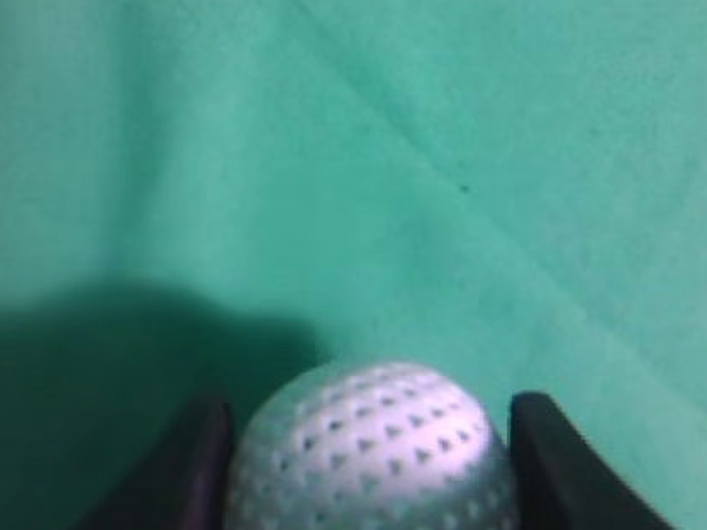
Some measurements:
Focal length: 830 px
Find the depth of the spot at pixel x=83, y=432.
Answer:
19.5 cm.
Find the depth of the spot at pixel x=275, y=136.
Answer:
18.9 cm.
Find the depth of the spot at pixel x=233, y=248.
Answer:
19.0 cm.
Find the depth of the spot at pixel x=151, y=136.
Answer:
19.2 cm.
Find the depth of the spot at pixel x=468, y=24.
Answer:
18.3 cm.
Find the depth of the spot at pixel x=497, y=529.
Answer:
10.6 cm.
